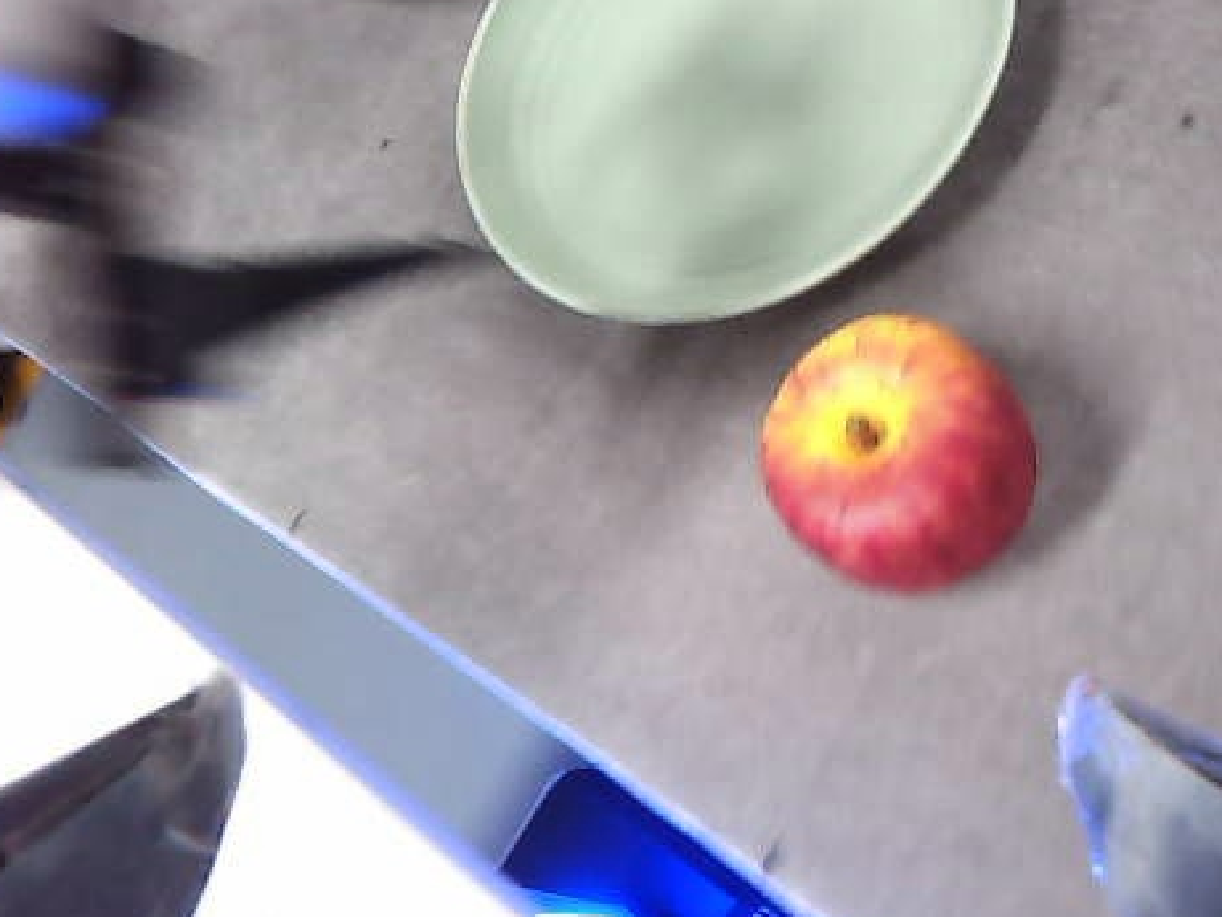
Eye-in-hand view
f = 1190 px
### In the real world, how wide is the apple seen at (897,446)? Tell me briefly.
It's about 7.1 cm across.

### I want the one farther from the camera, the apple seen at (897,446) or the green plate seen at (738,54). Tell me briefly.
The green plate is further.

